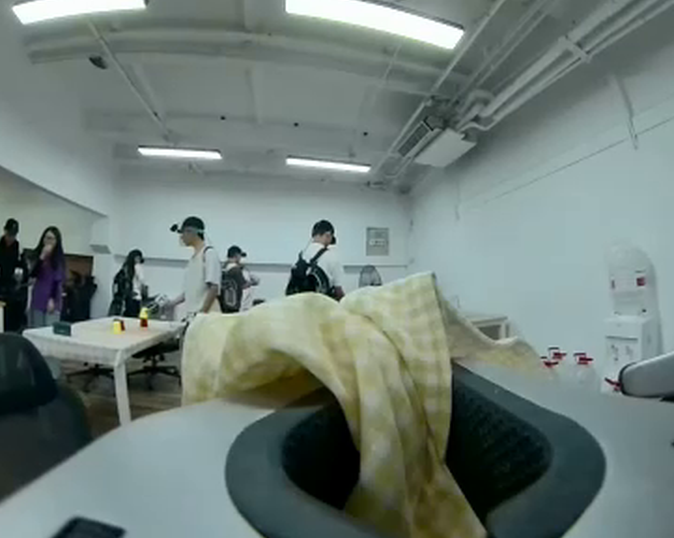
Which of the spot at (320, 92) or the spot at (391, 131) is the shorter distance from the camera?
the spot at (320, 92)
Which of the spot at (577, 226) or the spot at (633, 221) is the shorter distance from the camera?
the spot at (633, 221)
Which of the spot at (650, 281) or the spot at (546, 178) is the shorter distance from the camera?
the spot at (650, 281)
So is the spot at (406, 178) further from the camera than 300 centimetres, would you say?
yes
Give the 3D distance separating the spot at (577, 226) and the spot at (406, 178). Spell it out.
four hundred twenty-six centimetres
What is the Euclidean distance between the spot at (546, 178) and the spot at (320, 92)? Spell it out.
three hundred nineteen centimetres
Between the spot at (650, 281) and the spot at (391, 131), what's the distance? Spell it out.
four hundred twenty-five centimetres
